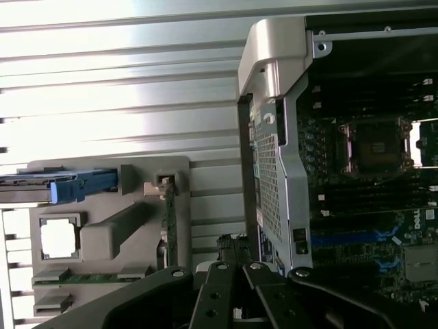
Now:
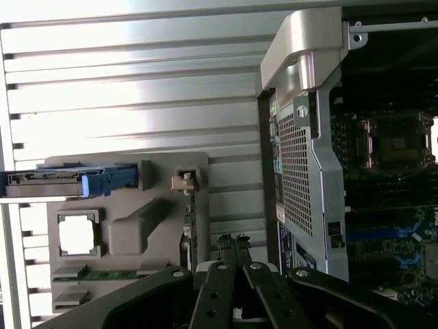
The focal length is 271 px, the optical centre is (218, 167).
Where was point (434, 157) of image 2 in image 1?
[413, 161]
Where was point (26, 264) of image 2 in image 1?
[9, 268]
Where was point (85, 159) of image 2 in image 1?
[68, 163]
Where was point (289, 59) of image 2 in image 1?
[256, 67]
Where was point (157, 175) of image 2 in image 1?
[139, 179]
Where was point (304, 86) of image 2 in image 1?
[271, 94]
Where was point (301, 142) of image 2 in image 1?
[271, 148]
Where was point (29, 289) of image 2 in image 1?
[12, 292]
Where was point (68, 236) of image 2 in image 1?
[50, 240]
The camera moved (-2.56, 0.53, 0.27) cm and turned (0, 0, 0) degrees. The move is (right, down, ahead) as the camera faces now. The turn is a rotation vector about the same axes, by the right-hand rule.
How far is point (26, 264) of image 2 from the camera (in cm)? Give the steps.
In image 1: (9, 268)
Lens distortion: small
Without the rotation = (9, 268) rotated by (0, 0, 0) degrees = (9, 268)
Shift in x = 9 - 26 = -17 px
Pixels from centre = 9 - 218 = -209 px
Depth = (focal length * move right - pixels from centre * move ahead) / shift = (271 * (-2.56) - (-209) * 0.27) / (-17) = (-693.76 - (-56.43)) / (-17) = -637.33 / (-17) = 37.5 cm
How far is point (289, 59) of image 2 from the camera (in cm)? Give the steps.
In image 1: (256, 67)
Lens distortion: small
Without the rotation = (256, 67) rotated by (0, 0, 0) degrees = (256, 67)
Shift in x = 256 - 289 = -33 px
Pixels from centre = 256 - 218 = 38 px
Depth = (focal length * move right - pixels from centre * move ahead) / shift = (271 * (-2.56) - 38 * 0.27) / (-33) = (-693.76 - 10.26) / (-33) = -704.02 / (-33) = 21.3 cm
